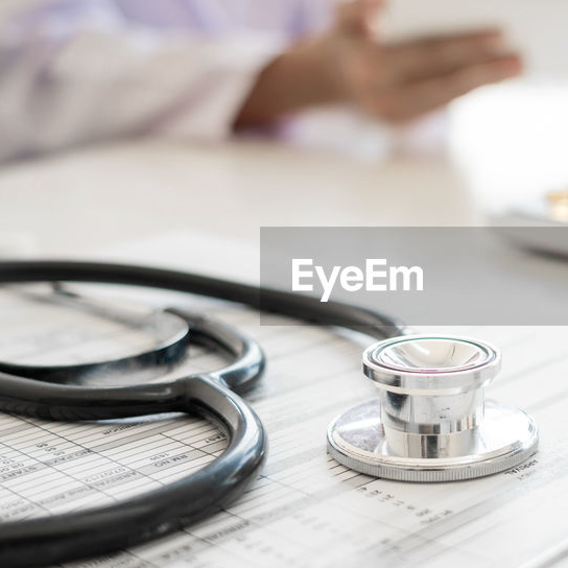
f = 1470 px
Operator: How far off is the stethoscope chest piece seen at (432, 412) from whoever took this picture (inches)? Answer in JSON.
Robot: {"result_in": 14.9}
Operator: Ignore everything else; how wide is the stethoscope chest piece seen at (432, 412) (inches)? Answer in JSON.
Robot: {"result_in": 2.0}
